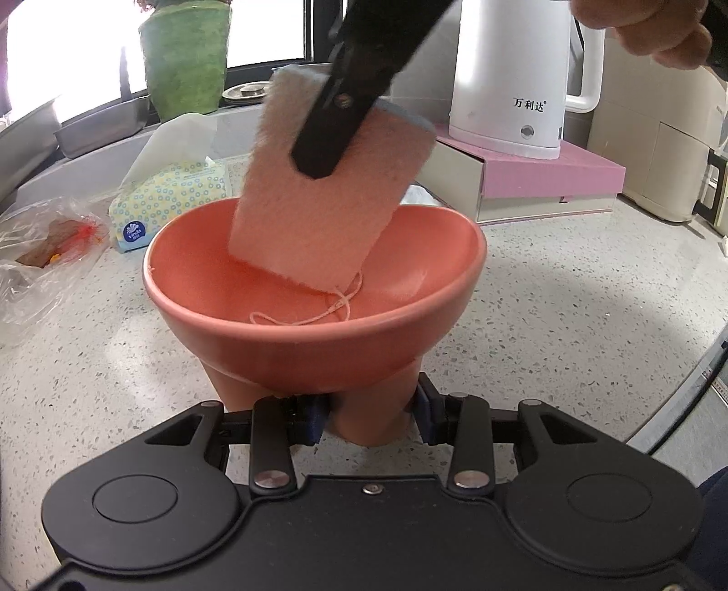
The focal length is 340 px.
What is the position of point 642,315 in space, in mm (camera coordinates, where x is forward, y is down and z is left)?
(215, 14, -227)

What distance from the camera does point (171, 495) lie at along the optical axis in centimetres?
4.9

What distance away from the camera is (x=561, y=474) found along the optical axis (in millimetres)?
55

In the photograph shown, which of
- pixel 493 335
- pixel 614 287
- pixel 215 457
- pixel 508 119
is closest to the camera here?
pixel 215 457

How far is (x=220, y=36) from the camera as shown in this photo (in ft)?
0.939

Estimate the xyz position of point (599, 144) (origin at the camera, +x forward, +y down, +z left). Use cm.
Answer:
(44.7, -27.1, -40.1)

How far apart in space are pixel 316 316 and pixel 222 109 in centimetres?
35.8

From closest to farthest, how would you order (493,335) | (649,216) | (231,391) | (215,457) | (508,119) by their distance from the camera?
(215,457) < (231,391) < (493,335) < (508,119) < (649,216)

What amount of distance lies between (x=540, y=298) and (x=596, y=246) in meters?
0.145

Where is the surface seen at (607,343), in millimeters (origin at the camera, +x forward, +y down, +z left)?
(193, 32, -165)

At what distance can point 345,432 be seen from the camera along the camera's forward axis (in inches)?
5.43

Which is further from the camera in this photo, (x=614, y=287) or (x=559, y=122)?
(x=559, y=122)

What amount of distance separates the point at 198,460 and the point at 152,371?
0.146 m

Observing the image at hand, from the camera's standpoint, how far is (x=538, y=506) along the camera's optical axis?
0.049 m

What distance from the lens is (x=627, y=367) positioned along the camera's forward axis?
175mm

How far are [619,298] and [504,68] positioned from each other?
24.6 centimetres

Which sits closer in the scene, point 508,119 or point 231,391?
point 231,391

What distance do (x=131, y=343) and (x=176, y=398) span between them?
69 millimetres

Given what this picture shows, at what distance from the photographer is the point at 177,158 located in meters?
0.278

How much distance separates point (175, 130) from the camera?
24.1 cm

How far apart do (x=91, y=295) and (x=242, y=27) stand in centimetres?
50.4

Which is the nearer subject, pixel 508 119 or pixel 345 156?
pixel 345 156

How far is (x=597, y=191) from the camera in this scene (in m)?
0.347
